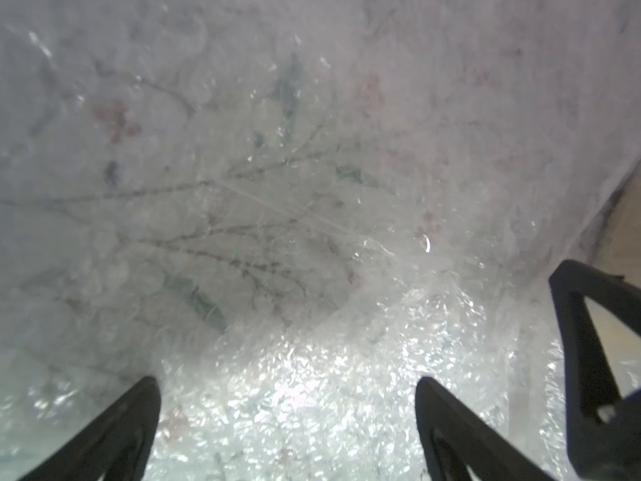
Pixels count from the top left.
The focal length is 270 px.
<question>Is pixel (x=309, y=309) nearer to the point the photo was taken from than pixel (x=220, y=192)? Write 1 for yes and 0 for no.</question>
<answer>0</answer>
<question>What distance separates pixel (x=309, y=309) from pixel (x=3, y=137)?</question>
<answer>107 millimetres</answer>
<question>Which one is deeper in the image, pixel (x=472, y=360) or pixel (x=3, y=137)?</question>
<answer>pixel (x=472, y=360)</answer>
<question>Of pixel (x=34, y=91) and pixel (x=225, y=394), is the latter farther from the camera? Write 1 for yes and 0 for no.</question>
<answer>1</answer>
